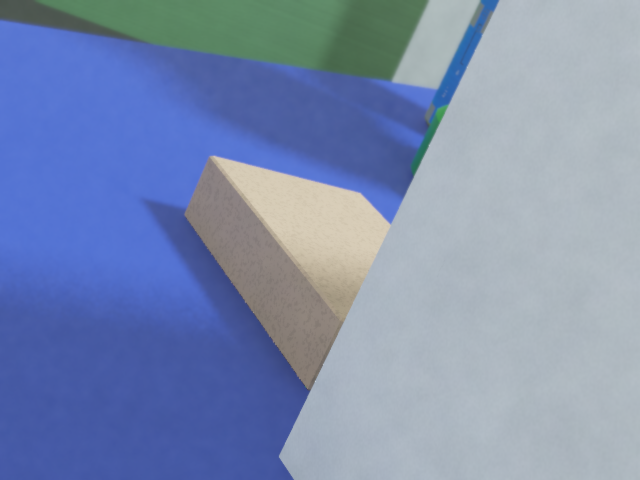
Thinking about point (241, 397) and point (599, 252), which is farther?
point (241, 397)

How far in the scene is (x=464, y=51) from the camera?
0.698 meters

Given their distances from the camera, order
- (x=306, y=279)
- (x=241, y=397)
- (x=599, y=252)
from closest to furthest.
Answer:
1. (x=599, y=252)
2. (x=241, y=397)
3. (x=306, y=279)

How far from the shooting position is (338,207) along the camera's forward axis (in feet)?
1.467

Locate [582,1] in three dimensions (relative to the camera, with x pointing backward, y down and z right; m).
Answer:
(-0.269, -0.048, 0.052)

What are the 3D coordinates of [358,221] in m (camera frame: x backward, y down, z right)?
(-0.443, -0.006, 0.013)

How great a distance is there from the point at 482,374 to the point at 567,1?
7.8cm

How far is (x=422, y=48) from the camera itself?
10.383 ft

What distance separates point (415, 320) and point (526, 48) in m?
0.063

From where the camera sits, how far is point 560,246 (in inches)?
10.32

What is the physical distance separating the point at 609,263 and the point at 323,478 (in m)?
0.096

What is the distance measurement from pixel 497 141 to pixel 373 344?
0.183ft

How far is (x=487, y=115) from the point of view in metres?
0.287

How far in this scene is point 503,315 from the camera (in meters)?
0.272

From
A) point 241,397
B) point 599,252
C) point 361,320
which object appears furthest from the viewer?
point 241,397

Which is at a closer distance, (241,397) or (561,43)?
(561,43)

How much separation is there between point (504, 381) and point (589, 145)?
0.163ft

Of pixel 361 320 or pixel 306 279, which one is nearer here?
pixel 361 320

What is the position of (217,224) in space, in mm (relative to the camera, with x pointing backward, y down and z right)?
(-427, -5, -33)

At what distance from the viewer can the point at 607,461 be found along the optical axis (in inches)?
9.56

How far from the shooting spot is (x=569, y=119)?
10.48 inches

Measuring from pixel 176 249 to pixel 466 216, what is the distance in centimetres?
15.4

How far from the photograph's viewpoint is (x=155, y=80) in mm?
583
